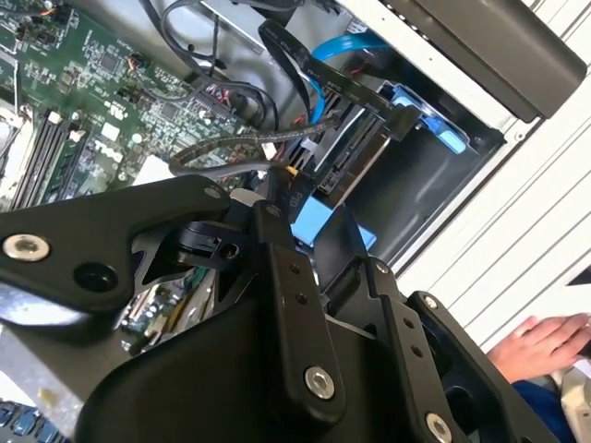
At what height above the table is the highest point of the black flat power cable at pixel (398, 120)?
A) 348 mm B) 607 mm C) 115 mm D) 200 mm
D) 200 mm
